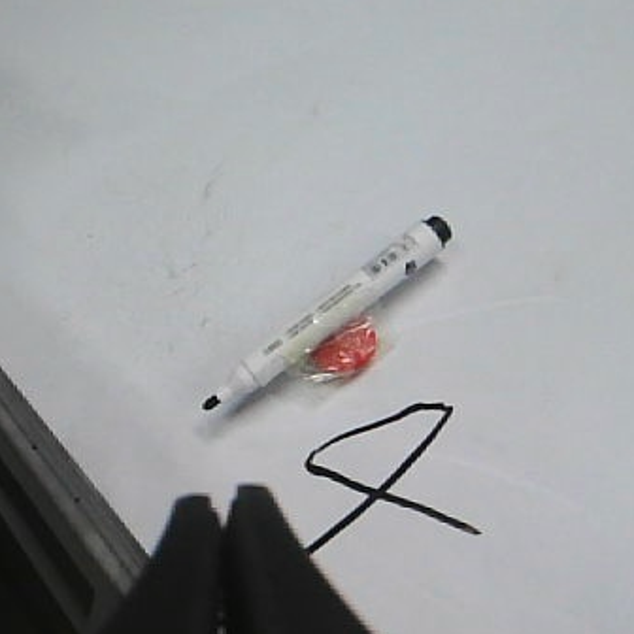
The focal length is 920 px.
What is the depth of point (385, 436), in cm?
37.6
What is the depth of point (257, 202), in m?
0.479
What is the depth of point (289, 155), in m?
0.488
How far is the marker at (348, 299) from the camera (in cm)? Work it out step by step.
True span: about 13.3 cm
Edge pixels: (208, 409), (446, 224)
Span in the image = sqrt((446 - 208)^2 + (409 - 224)^2) = 301 px
Distance = focal length * true span / span in the image = 920 * 13.3 / 301 = 40.7 cm
